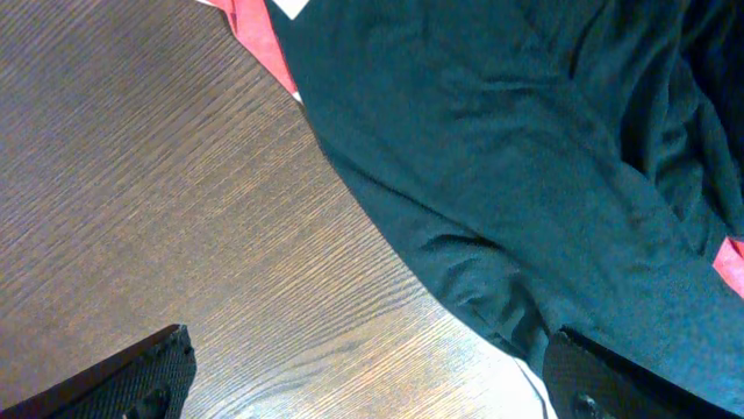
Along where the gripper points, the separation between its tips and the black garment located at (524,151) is 17 cm.
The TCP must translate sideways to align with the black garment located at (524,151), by 10 cm right.
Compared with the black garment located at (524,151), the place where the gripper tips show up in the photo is lower.
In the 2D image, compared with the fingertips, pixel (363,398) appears lower.
